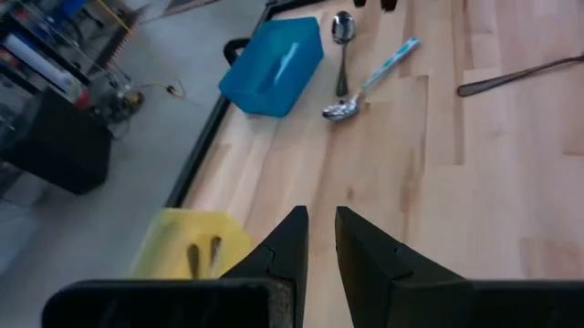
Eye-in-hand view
- Quick one: fingertip distance to the light-blue-handled utensil near (341, 110)?
- ~34.5 centimetres
- Quick one: fingertip distance to the light blue patterned handle near (412, 44)?
- ~44.0 centimetres
- Quick one: fingertip distance to the dark slim utensil near (469, 89)?
- ~37.1 centimetres
